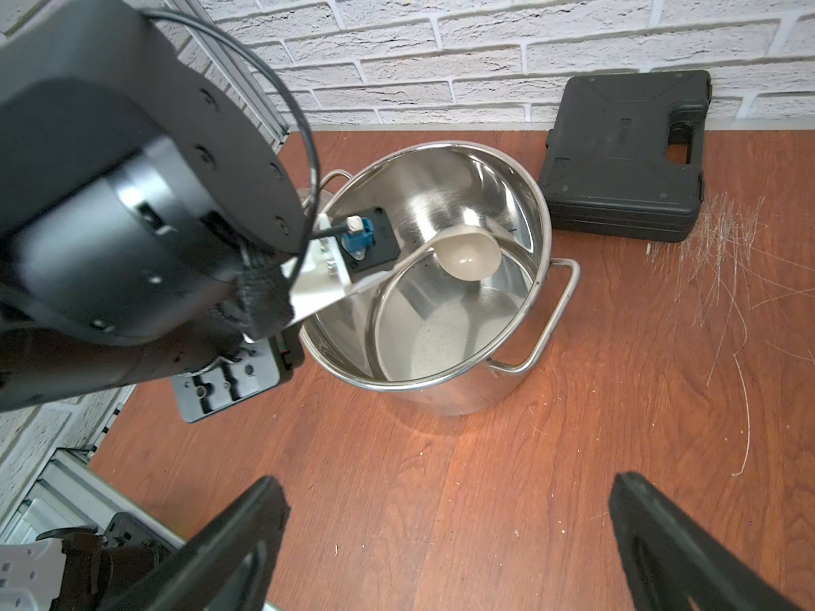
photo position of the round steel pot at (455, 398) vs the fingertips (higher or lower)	higher
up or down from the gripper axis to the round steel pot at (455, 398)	down
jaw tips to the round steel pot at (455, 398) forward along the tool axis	19.9 centimetres
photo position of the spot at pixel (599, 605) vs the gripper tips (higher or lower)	lower
